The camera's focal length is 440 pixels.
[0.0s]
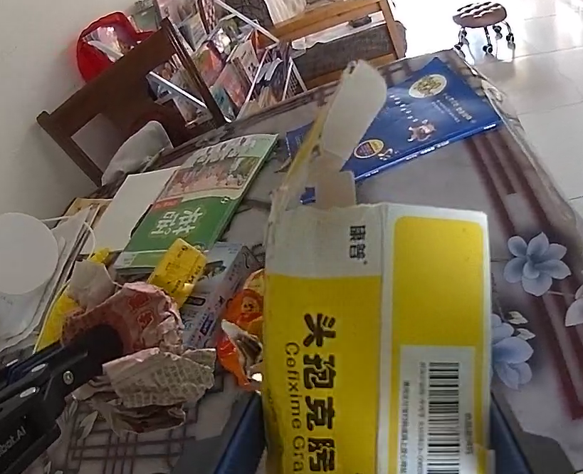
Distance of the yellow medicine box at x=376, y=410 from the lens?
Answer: 9.9 centimetres.
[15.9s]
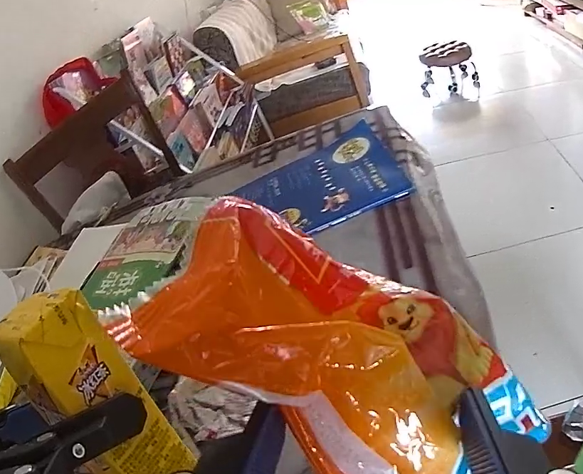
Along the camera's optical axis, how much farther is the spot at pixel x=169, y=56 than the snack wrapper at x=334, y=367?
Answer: 159.3 centimetres.
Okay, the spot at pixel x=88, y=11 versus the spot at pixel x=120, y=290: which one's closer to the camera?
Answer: The spot at pixel x=120, y=290.
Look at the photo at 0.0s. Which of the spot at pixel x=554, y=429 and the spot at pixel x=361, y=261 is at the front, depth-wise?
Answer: The spot at pixel x=361, y=261.
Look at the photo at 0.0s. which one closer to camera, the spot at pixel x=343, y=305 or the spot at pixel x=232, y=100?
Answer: The spot at pixel x=343, y=305.
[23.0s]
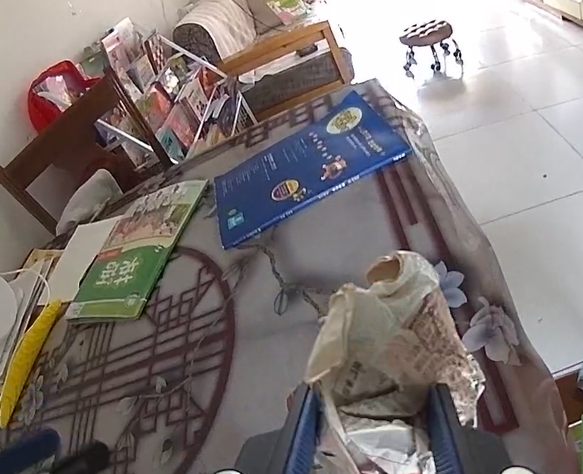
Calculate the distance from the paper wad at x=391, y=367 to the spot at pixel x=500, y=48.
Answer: 272.8 centimetres.
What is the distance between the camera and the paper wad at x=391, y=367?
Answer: 11.6 centimetres.
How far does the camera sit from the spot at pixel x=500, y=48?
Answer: 226.0 centimetres.
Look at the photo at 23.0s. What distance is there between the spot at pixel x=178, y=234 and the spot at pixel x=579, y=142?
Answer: 155.6 centimetres.
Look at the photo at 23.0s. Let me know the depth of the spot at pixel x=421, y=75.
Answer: 234.5 centimetres.
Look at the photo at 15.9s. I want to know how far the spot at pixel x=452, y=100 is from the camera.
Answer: 224.9 centimetres.
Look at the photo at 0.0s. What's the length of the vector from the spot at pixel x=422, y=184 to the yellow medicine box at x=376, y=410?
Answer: 37.7 centimetres.
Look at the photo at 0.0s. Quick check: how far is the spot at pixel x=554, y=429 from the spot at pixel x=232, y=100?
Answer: 137.4 centimetres.
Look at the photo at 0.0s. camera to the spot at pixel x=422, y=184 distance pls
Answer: 44.4 centimetres.
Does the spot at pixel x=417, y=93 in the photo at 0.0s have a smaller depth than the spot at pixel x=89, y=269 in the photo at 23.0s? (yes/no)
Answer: Yes.
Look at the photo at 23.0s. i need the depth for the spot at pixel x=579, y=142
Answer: 142.4 centimetres.
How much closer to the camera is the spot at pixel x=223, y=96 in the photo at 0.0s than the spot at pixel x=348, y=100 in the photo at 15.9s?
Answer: 72.6 centimetres.
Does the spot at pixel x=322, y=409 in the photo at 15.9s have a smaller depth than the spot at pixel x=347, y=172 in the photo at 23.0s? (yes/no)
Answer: Yes.
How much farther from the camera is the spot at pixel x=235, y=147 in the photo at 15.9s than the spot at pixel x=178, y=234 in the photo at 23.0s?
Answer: 102.9 centimetres.
